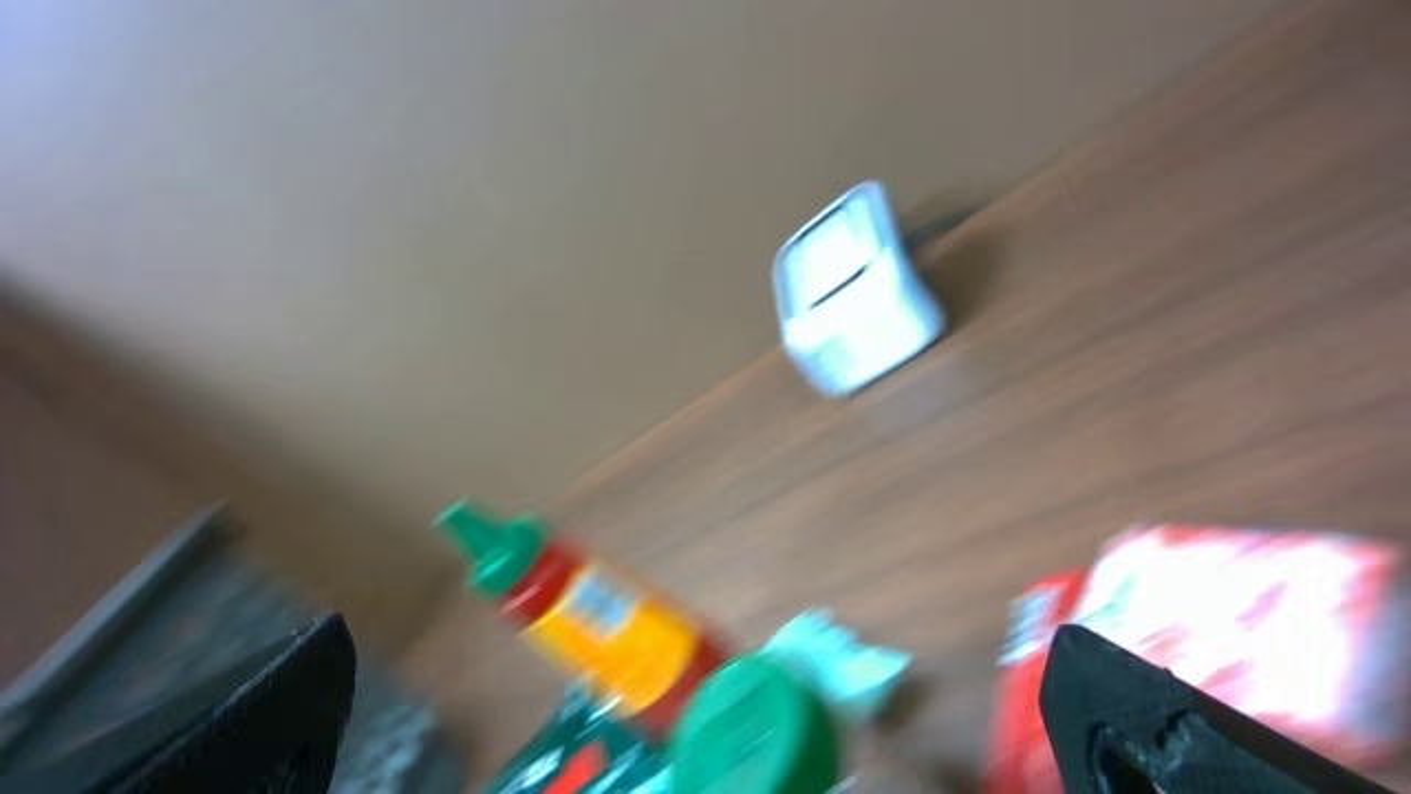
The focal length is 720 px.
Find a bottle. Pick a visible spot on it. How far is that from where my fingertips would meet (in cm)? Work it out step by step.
Where the fingertips would meet: pixel (697, 657), depth ≈ 9.5 cm
Bottle: pixel (620, 638), depth ≈ 34.9 cm
Ahead = object depth - fingertip depth = 34.9 - 9.5 = 25.4 cm
Right of the fingertips ≈ -3.8 cm
Down from the fingertips ≈ 8.5 cm
Straight-line distance = sqrt(ahead^2 + right^2 + down^2) = sqrt(25.4^2 + (-3.8)^2 + 8.5^2) = 27.1 cm
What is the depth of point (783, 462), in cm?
53.0
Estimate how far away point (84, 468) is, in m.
0.885
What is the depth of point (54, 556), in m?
0.818
